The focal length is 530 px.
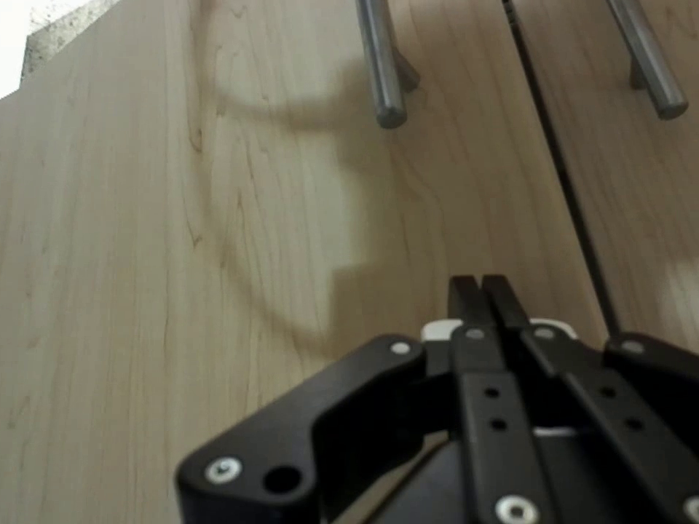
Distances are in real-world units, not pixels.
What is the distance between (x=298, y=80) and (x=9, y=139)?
0.947 ft

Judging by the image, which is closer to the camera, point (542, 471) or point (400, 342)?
point (542, 471)

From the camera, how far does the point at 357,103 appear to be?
293mm

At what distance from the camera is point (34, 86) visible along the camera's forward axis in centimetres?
47.5

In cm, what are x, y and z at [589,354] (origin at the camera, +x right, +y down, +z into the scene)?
(5.4, 2.1, 11.7)

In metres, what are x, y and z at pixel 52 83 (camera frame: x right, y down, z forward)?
(-0.244, -0.148, 0.462)

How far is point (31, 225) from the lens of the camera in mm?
409

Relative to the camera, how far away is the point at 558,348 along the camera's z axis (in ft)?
0.389

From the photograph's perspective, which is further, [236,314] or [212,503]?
[236,314]

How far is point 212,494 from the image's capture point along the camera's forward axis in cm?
8.1

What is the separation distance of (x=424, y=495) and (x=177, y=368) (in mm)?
239

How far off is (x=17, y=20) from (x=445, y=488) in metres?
1.164

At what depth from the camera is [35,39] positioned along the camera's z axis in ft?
3.475

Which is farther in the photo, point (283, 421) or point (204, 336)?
point (204, 336)

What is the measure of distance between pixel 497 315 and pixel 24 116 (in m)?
0.465

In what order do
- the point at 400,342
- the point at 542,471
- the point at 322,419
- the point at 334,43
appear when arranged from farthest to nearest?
the point at 334,43
the point at 400,342
the point at 322,419
the point at 542,471

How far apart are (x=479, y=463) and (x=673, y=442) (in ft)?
0.104

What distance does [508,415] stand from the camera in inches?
3.52

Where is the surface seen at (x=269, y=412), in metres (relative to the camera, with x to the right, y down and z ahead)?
(-0.015, 0.028, 0.100)

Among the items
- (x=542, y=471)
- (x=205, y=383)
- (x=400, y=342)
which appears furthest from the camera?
(x=205, y=383)

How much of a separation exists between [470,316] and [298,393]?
54 mm

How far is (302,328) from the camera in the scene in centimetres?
26.3

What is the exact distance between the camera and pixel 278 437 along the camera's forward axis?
93mm
